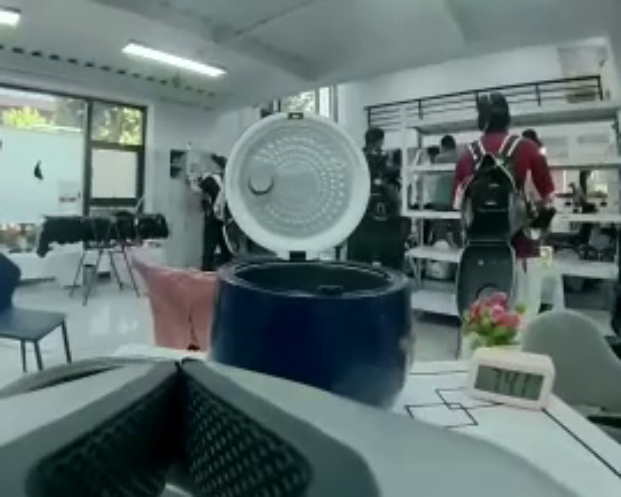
Pixel column 159, row 300 — depth? Round it.
I'd estimate 134cm.
what is distance of pixel column 28, row 274 to the camera
Round it.
Approximately 318cm.
Give me the depth of pixel column 148, row 17. Round it.
Maybe 234cm.
What's farther from the viewpoint: pixel column 219, row 318 or pixel column 60, row 120?
It's pixel column 60, row 120.
